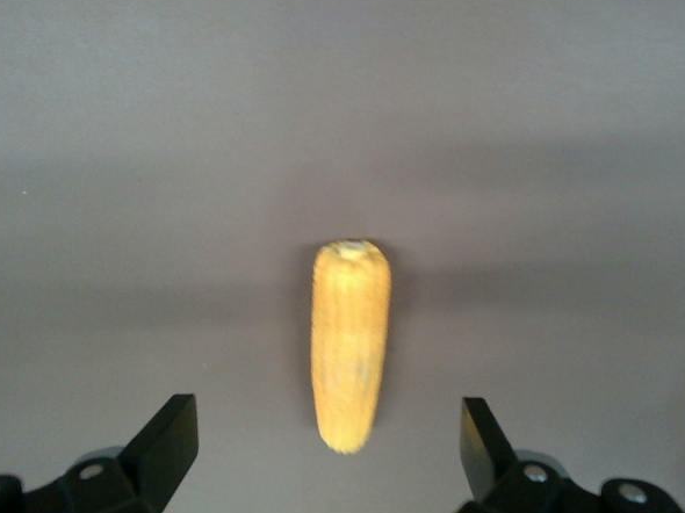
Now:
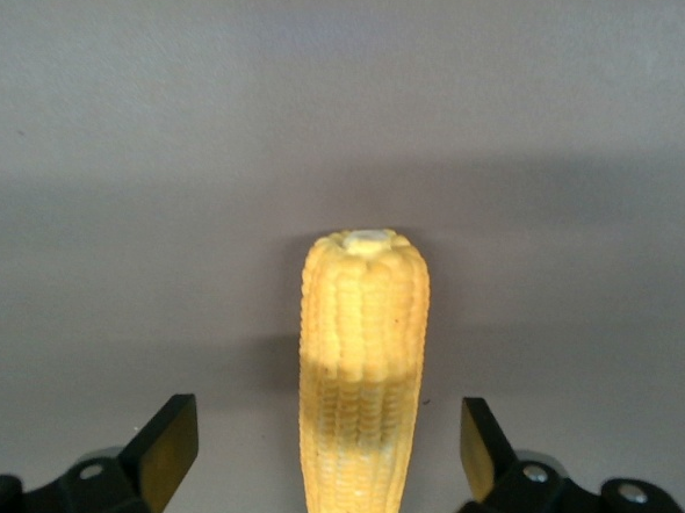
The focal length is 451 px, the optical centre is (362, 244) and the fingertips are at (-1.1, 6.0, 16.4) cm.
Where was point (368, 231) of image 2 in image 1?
[353, 242]
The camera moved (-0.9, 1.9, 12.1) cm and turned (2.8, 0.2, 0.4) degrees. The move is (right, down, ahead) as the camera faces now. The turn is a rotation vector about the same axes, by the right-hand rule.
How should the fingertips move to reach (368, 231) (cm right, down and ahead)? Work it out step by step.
In image 1: (353, 242)
Lens distortion: small
Without the rotation = (353, 242) rotated by (-2.8, -0.2, -0.4) degrees = (351, 264)
Shift in y = 264 − 231 = 33 px
Pixels from centre = 264 − 244 = 20 px
Depth = (focal length × move down − pixels from centre × move ahead) / shift = (451 × 1.9 − 20 × 12.1) / 33 = (856.9 − 242) / 33 = 614.9 / 33 = 18.6 cm
Right of the camera = (x − centre x) × depth / focal length = (368 − 362) × 18.6 / 451 = 0.2 cm
Down from the camera = (y − centre y) × depth / focal length = (231 − 244) × 18.6 / 451 = -0.5 cm
From the fingertips = (right, down, depth) − fingertips = (0.2, -0.5, 18.6) − (-1.1, 6.0, 16.4) = (1.3, -6.5, 2.2) cm
If I closed now, would that point be between the fingertips? no
